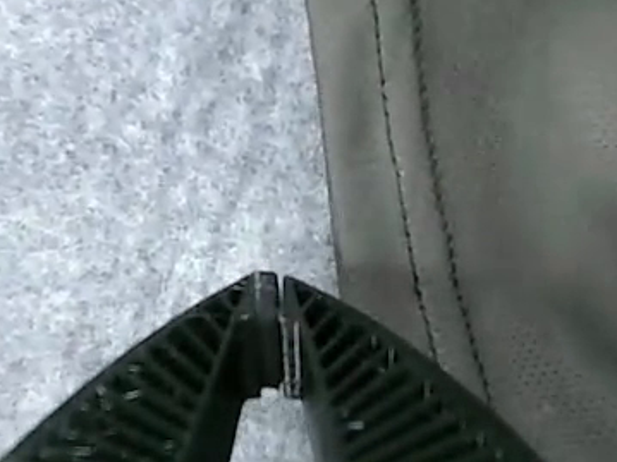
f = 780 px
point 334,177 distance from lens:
0.135 meters.
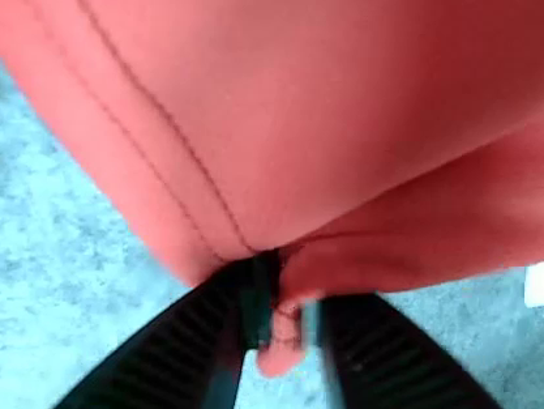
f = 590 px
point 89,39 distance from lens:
0.092 meters.
